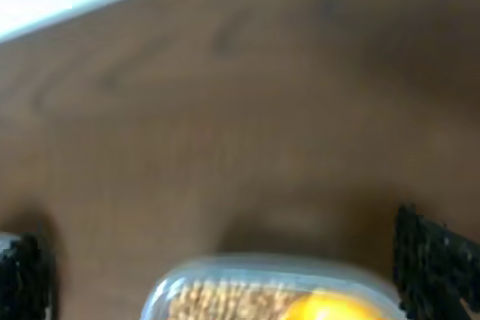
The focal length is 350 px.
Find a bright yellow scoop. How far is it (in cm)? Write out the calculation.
Location: (324, 309)
Edges: (288, 309), (379, 309)
Span in the image = 379 - 288 = 91 px
Actual span ≈ 4.7 cm
Depth = focal length · actual span / span in the image = 350 · 4.7 / 91 = 18.1 cm
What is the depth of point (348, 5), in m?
0.28
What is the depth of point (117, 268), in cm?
31.7
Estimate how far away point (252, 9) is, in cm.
31.7
